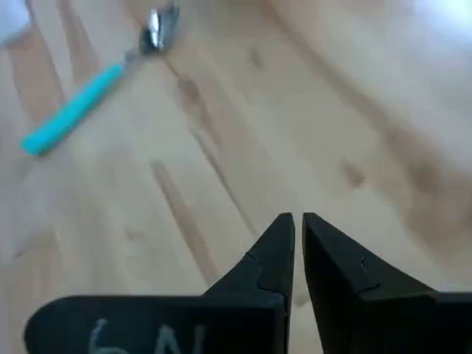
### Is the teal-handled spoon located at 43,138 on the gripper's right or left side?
left

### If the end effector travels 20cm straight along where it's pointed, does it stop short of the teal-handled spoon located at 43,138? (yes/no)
no

